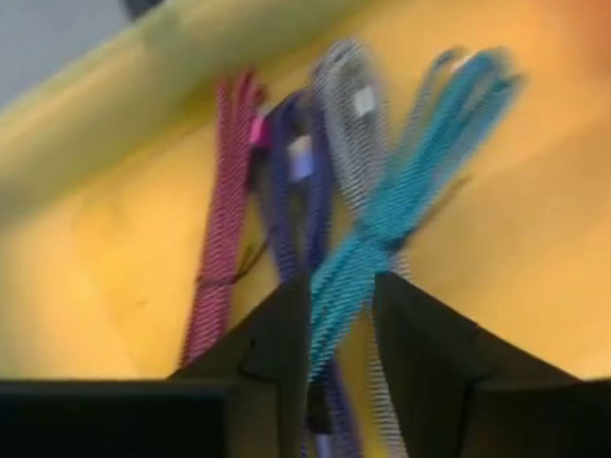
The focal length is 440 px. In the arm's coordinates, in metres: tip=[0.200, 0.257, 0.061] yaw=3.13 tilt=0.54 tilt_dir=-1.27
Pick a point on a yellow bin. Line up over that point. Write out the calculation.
Yellow bin: at (29, 146)
Where the gripper would land: (356, 293)
Gap right in the image ≈ -0.117 m
Gap up in the image ≈ 0.053 m
Image right, in the arm's axes = (cos(yaw), sin(yaw)) = (cos(3.13), sin(3.13)) = (-1.000, 0.012)
Image up, in the arm's axes = (-sin(yaw), cos(yaw)) = (-0.012, -1.000)
Move = gap right * image right + gap up * image up = -0.117 * (-1.000, 0.012) + 0.053 * (-0.012, -1.000) = (0.116, -0.054) m
Target = tip + move = (0.200, 0.257) + (0.116, -0.054) = (0.316, 0.203) m
Distance to move = sqrt(0.116^2 + (-0.054)^2) = 0.128 m
Lined up before the move (within 0.02 m)? 0.128 >= 0.02, so no
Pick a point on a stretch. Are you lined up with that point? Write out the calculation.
Stretch: at (340, 295)
Where the gripper would land: (356, 293)
Gap right in the image ≈ -0.006 m
Gap up in the image ≈ -0.001 m
Image right, in the arm's axes = (cos(yaw), sin(yaw)) = (cos(3.13), sin(3.13)) = (-1.000, 0.012)
Image up, in the arm's axes = (-sin(yaw), cos(yaw)) = (-0.012, -1.000)
Move = gap right * image right + gap up * image up = -0.006 * (-1.000, 0.012) + (-0.001) * (-0.012, -1.000) = (0.006, 0.001) m
Target = tip + move = (0.200, 0.257) + (0.006, 0.001) = (0.206, 0.258) m
Distance to move = sqrt(0.006^2 + 0.001^2) = 0.006 m
Lined up (within 0.02 m)? 0.006 < 0.02, so yes
